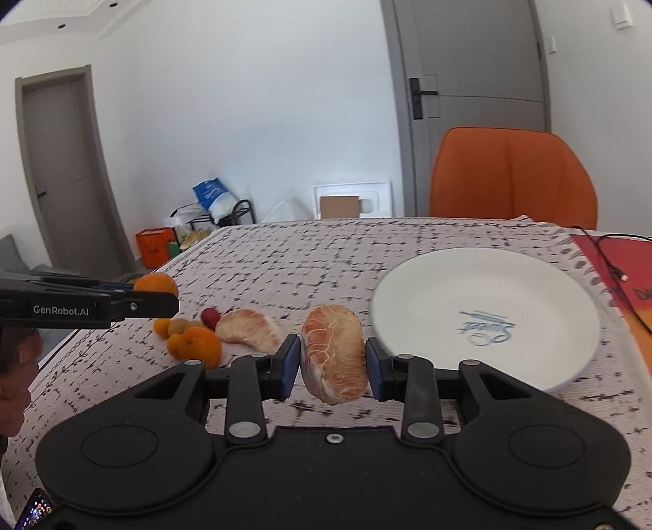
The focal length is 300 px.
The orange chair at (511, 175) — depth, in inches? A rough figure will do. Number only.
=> 27
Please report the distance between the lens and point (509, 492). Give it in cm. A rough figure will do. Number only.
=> 3
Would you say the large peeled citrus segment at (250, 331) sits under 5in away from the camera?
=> no
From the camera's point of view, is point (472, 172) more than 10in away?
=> yes
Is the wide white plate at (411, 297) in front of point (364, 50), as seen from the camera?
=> yes
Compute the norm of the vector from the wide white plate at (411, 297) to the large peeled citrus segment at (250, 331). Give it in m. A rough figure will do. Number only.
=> 0.16
